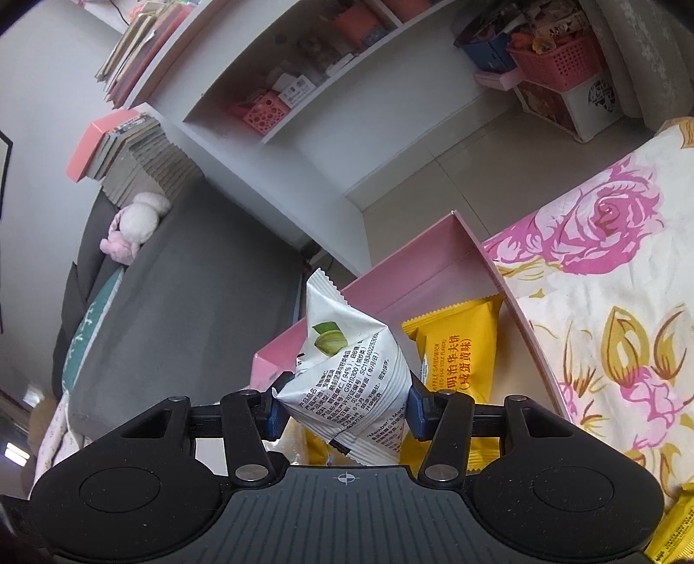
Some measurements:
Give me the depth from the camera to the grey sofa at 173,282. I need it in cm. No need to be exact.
The camera sees the grey sofa at 173,282 at a depth of 64cm.
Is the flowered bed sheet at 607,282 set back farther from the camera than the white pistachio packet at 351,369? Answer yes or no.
Yes
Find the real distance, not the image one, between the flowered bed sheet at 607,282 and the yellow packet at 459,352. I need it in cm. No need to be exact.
The straight-line distance between the flowered bed sheet at 607,282 and the yellow packet at 459,352 is 12cm.
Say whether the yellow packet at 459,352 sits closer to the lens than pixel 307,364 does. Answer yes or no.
No
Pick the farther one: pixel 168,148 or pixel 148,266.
Checking pixel 168,148 against pixel 148,266, the farther from the camera turns out to be pixel 168,148.
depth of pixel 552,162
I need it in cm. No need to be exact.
From the viewpoint of this photo, pixel 552,162 is 63cm away.
